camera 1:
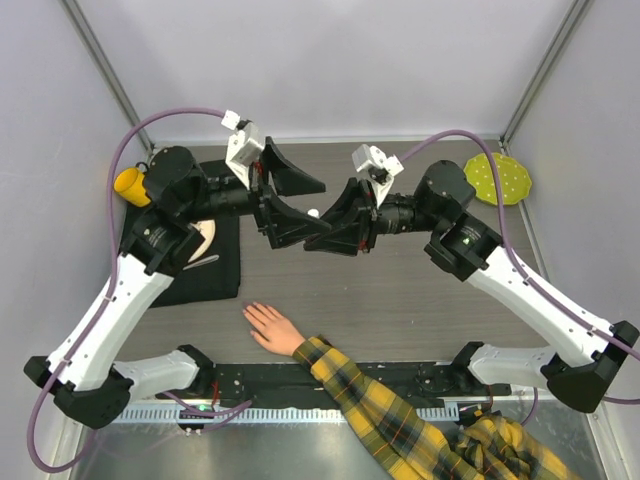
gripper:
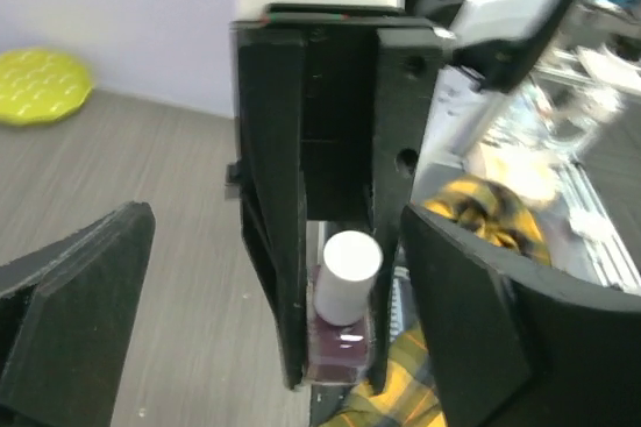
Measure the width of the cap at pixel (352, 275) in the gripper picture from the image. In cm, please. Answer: It's about 1.6 cm across.
